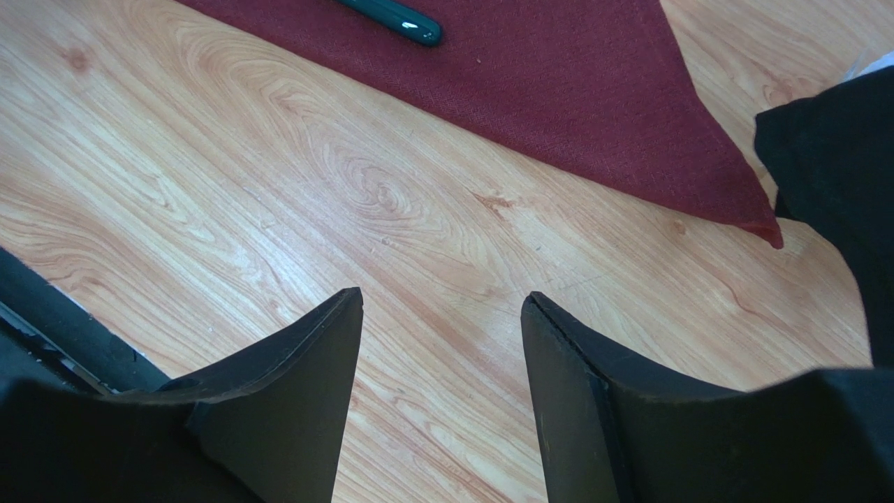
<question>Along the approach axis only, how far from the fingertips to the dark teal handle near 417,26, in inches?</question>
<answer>6.9 in</answer>
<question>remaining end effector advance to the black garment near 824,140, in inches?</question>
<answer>1.3 in</answer>
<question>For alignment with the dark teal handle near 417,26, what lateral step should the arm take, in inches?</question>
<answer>left 0.5 in</answer>
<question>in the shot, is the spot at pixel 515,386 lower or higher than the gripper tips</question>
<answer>lower</answer>
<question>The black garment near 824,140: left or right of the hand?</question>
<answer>right</answer>
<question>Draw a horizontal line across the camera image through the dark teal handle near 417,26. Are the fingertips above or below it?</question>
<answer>below</answer>
